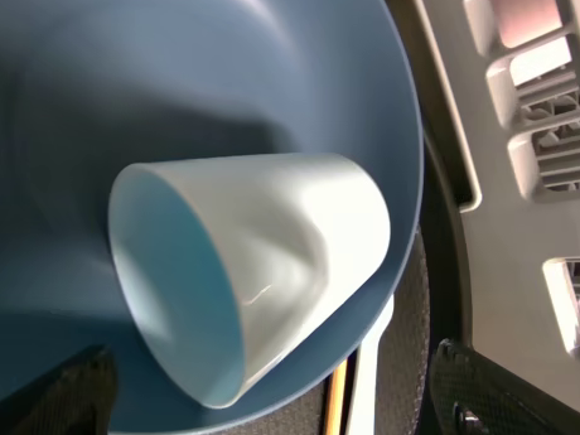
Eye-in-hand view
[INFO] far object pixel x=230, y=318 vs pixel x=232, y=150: pixel x=232, y=150
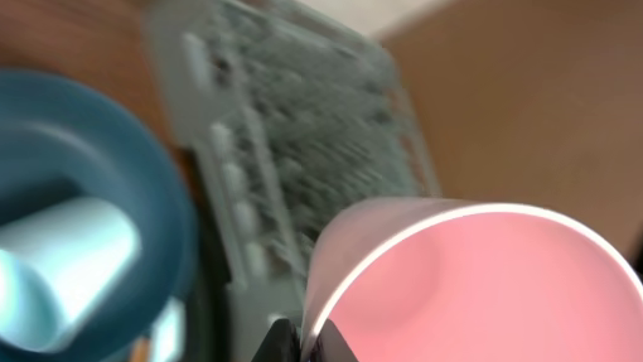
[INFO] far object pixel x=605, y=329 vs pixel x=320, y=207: pixel x=320, y=207
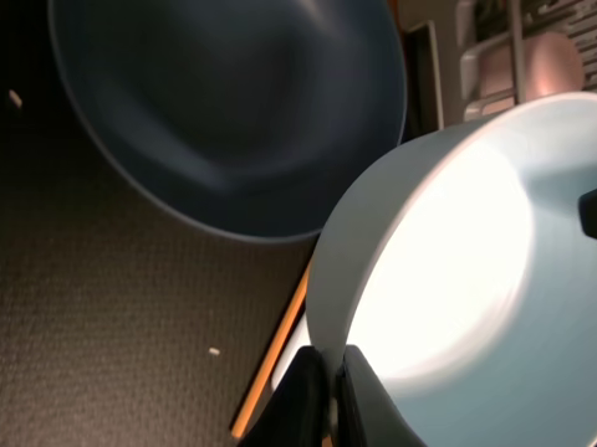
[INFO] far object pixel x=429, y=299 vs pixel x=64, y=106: pixel x=64, y=106
